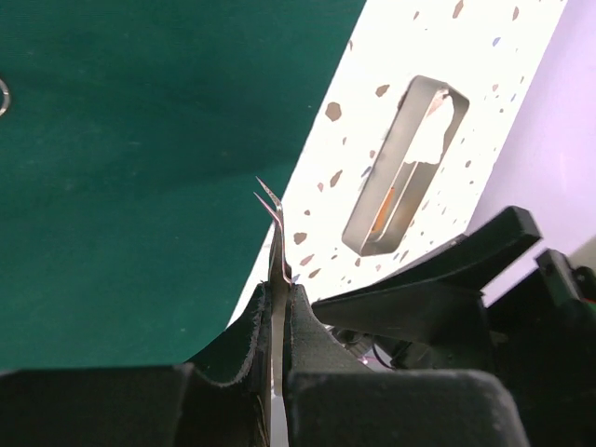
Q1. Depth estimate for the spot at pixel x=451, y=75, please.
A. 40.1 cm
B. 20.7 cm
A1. A

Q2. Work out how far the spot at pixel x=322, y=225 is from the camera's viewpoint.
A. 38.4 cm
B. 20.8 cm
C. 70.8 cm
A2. A

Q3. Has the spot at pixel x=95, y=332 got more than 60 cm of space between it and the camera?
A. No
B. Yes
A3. A

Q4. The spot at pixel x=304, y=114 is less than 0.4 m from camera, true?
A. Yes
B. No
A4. A

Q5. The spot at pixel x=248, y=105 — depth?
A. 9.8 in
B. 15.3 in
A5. A

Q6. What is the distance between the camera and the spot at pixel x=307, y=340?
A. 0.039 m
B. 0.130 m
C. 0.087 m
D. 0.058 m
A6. C

